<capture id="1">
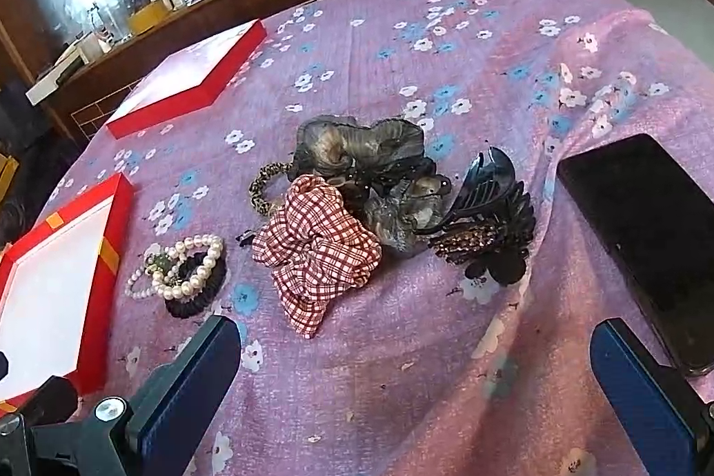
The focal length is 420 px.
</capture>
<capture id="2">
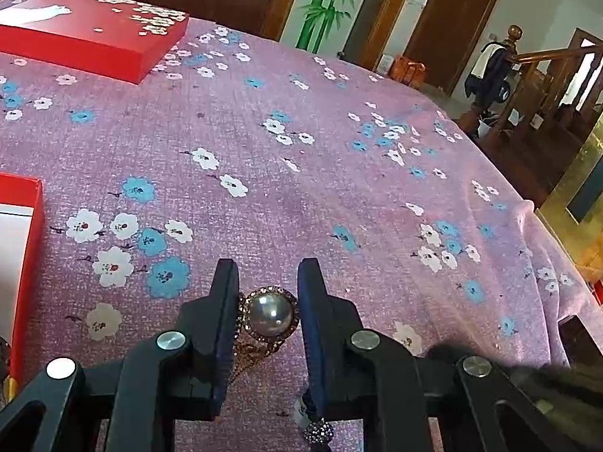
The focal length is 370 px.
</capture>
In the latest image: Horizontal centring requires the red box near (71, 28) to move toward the right.
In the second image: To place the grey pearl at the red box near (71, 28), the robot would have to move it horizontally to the left in the image.
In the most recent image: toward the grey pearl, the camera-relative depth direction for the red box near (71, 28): closer
